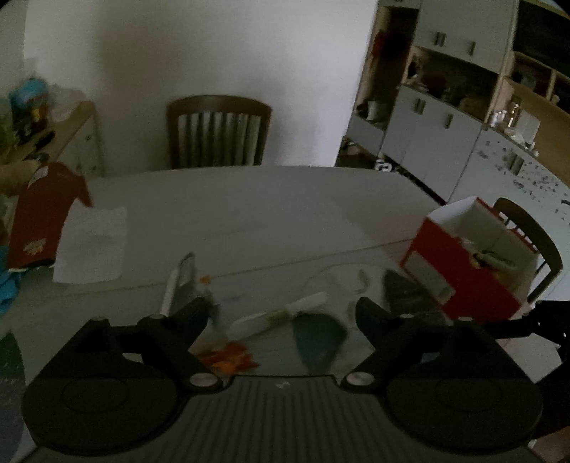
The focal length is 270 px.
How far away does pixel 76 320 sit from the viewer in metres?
0.246

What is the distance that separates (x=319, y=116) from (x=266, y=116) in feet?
1.161

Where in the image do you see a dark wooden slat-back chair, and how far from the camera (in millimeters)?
[217, 131], 1128 millimeters

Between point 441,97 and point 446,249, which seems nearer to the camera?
point 446,249

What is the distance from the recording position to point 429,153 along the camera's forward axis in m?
2.065

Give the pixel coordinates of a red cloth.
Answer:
[42, 213]

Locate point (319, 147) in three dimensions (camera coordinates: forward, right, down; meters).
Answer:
(1.428, 0.203, -0.504)

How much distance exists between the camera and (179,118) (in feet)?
3.334

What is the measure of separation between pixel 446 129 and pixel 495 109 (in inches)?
20.16

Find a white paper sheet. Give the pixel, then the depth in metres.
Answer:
(91, 244), 0.323 metres

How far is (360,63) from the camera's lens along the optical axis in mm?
1144

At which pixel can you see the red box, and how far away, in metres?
(459,274), 0.329 metres

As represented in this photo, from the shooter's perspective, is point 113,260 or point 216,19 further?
point 216,19

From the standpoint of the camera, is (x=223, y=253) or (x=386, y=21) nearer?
(x=223, y=253)

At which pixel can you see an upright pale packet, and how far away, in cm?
(171, 290), 29.8 cm

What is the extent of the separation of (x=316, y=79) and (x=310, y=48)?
16.9 centimetres

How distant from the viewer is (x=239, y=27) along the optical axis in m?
0.845

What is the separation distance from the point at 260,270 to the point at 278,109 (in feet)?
3.449

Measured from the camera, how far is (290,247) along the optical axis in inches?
16.51

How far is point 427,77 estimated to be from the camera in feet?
6.843

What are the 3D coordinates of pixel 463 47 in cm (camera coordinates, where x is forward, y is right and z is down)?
(139.5, 150.1, -157.5)

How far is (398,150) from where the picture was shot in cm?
241.1
